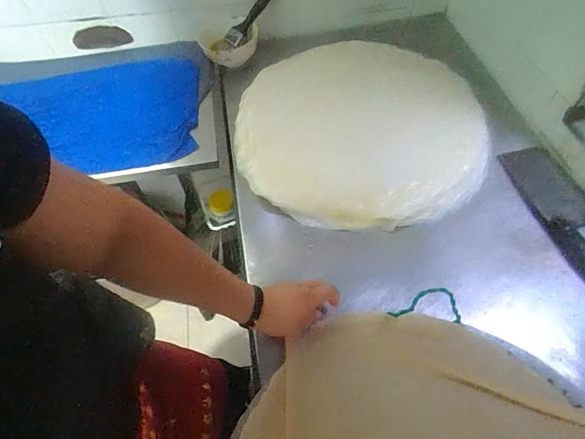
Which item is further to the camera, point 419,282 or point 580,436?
point 419,282

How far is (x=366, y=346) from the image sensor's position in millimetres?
521

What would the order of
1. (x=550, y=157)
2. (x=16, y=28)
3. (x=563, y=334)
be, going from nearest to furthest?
(x=563, y=334)
(x=550, y=157)
(x=16, y=28)

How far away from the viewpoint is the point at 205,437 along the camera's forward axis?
60.6 centimetres

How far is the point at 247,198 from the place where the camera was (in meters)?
0.68

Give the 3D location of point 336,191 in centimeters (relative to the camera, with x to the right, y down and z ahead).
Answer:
(7.7, -4.9, 66.6)

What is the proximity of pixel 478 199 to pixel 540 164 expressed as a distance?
0.509 ft

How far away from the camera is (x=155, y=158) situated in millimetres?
716

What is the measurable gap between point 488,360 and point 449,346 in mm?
50

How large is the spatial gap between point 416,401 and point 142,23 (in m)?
0.94

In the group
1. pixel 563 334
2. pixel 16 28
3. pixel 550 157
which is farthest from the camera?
pixel 16 28

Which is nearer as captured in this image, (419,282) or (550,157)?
(419,282)

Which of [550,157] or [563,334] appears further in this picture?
[550,157]

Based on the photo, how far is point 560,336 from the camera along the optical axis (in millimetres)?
524

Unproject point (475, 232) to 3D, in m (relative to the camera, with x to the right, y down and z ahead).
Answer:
(0.305, 0.021, 0.627)

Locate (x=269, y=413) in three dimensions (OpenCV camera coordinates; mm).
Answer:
(-30, 247, 480)

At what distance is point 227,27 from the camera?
913 mm

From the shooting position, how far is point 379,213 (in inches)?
24.91

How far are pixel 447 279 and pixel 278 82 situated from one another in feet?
1.72

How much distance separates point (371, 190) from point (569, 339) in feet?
1.16

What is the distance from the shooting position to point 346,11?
96.0 cm

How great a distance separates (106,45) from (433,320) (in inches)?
36.03

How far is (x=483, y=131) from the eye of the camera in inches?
27.85
